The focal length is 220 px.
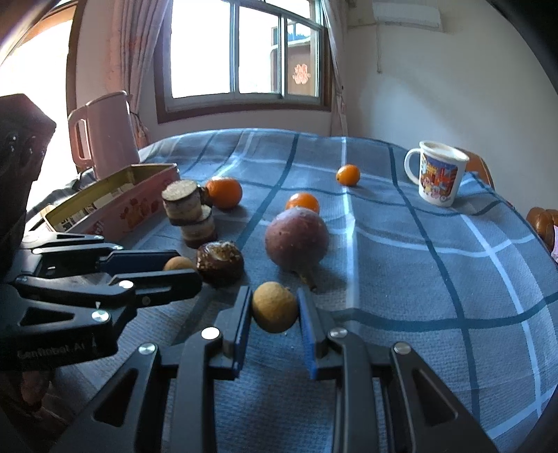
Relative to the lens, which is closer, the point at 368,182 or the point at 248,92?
the point at 368,182

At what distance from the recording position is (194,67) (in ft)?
3.359

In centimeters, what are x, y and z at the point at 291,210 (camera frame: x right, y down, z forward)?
(1.3, -2.0, 15.1)

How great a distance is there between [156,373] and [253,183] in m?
0.297

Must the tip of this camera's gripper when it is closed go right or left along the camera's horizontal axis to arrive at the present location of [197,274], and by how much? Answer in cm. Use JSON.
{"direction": "left", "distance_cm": 4.5}

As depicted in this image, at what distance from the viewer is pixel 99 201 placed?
10.85 inches

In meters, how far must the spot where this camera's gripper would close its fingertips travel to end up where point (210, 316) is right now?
0.047

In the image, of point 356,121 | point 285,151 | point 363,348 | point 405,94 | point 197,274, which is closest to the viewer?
point 363,348

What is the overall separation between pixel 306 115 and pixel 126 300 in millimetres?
2215

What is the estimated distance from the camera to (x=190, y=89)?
1.103 meters

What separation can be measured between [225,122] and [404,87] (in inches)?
76.95

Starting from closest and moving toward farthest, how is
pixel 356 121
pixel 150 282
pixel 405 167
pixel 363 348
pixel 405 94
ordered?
pixel 363 348 < pixel 150 282 < pixel 405 167 < pixel 405 94 < pixel 356 121

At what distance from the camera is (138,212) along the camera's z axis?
0.739ft

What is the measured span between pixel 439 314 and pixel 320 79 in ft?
8.228

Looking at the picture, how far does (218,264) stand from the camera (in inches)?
5.87

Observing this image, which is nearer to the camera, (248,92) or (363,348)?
(363,348)

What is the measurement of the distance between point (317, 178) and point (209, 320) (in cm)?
28.1

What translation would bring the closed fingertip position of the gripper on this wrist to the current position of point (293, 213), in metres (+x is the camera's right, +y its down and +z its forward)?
(0.013, -0.054, 0.018)

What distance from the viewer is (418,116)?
5.275 feet

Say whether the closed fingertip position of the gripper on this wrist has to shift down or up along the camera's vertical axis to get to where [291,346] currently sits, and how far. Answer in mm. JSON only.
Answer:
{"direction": "down", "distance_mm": 28}

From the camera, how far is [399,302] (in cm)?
13.6

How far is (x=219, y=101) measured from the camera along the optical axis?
4.134 ft

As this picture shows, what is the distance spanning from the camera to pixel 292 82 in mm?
1701

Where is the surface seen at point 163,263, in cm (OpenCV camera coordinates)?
(-7.5, 1.7, 13.1)

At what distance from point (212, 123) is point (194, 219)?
136.9cm

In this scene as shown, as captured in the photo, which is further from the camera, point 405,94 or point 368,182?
point 405,94

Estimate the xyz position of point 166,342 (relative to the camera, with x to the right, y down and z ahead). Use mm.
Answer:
(-69, 67, 114)
